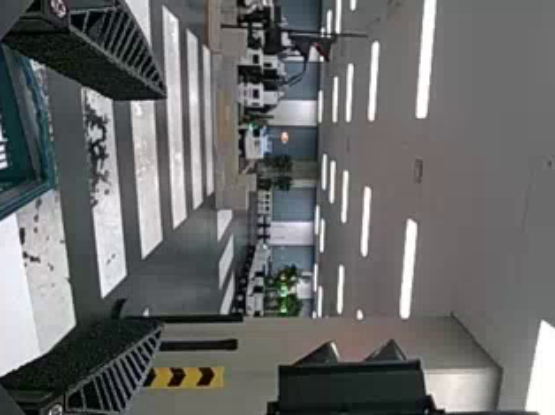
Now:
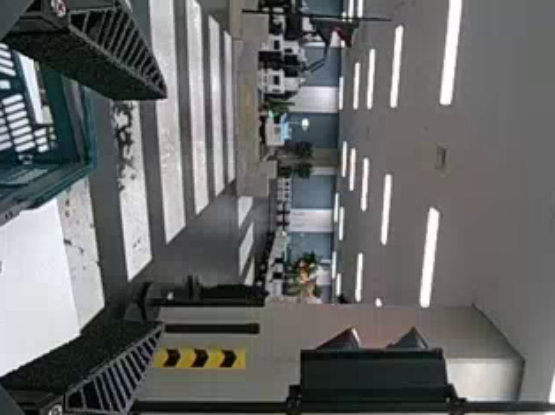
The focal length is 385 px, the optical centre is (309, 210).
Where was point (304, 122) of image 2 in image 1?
[284, 135]
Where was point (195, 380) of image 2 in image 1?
[171, 400]
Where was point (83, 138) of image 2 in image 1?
[40, 156]
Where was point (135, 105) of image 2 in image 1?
[109, 118]
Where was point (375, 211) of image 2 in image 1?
[355, 223]
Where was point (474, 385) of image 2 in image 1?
[452, 396]
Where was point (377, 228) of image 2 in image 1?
[357, 240]
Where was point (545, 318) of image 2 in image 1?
[520, 327]
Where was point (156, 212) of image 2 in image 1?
[132, 227]
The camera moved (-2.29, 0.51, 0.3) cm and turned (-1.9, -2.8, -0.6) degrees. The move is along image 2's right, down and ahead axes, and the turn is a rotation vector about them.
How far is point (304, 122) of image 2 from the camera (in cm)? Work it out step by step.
Same point in image 1: (284, 135)
Lens distortion: small
Corrected for the turn = (284, 135) rotated by (1.9, 2.8, 0.6) degrees = (304, 122)
Parallax in x = 304 - 304 = 0 px, too small to triangulate
Estimated depth: about 1202.1 cm
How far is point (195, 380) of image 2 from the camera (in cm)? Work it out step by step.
Same point in image 1: (171, 400)
Lens distortion: small
Corrected for the turn = (171, 400) rotated by (1.9, 2.8, 0.6) degrees = (192, 380)
Parallax in x = 192 - 195 = -3 px, too small to triangulate
Estimated depth: about 257.9 cm
